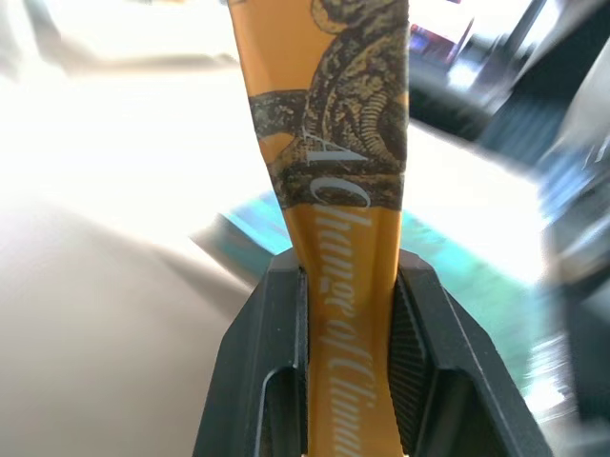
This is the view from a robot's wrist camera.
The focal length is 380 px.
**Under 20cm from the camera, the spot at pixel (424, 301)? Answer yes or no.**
Yes.

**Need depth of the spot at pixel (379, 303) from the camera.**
7cm, roughly.

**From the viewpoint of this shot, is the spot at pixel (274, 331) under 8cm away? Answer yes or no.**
Yes.

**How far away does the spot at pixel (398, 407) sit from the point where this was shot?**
It's roughly 7cm from the lens.

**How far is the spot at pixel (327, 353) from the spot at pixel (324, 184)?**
Somewhere around 4cm.

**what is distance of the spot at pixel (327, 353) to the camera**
The depth is 8cm.

